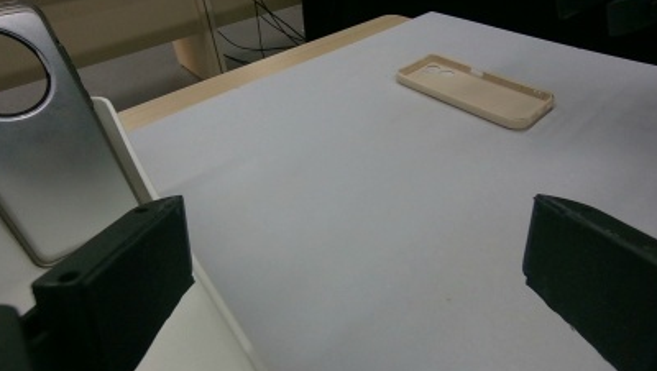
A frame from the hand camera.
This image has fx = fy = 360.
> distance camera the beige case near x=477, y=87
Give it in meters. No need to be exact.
0.42
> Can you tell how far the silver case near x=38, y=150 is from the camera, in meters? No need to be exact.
0.24
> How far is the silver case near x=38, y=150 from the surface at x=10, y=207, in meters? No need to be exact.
0.04
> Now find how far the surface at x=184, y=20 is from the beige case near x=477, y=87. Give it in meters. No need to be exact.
1.53
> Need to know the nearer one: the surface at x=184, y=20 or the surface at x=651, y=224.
surface at x=651, y=224
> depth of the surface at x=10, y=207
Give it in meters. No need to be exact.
0.24
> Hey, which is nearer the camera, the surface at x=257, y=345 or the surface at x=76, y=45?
surface at x=257, y=345
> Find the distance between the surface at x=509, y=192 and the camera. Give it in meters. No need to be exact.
0.30
